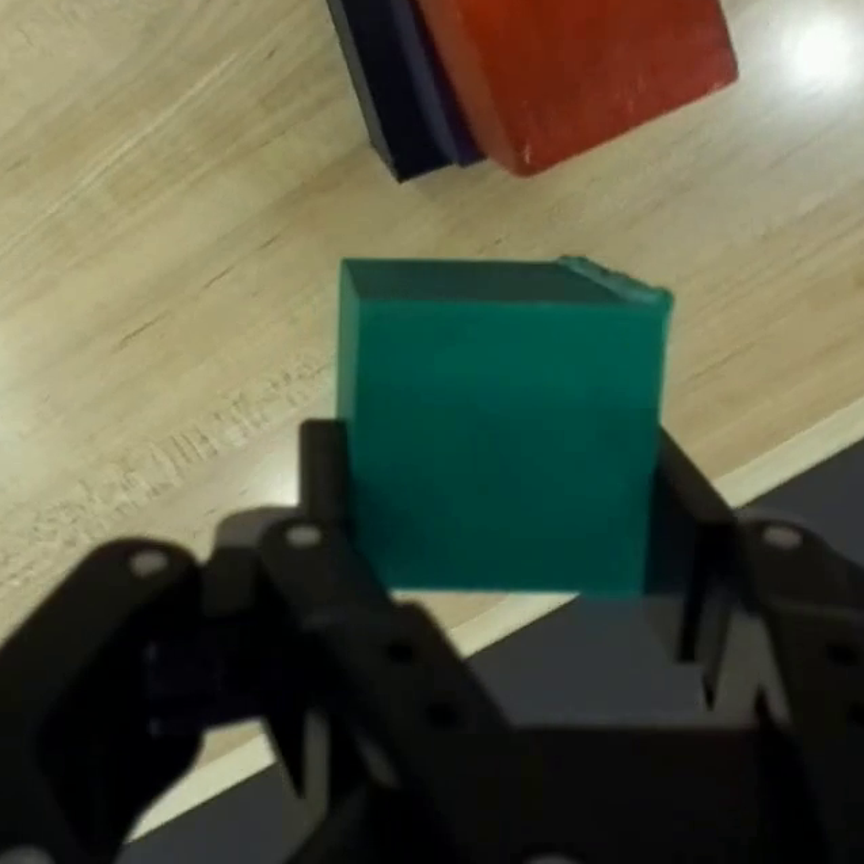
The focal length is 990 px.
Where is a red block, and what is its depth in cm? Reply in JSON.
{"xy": [590, 23], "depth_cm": 20.1}
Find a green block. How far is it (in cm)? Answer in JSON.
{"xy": [501, 417], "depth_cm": 14.3}
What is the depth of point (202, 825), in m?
0.515
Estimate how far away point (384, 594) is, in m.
0.108
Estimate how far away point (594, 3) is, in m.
0.200
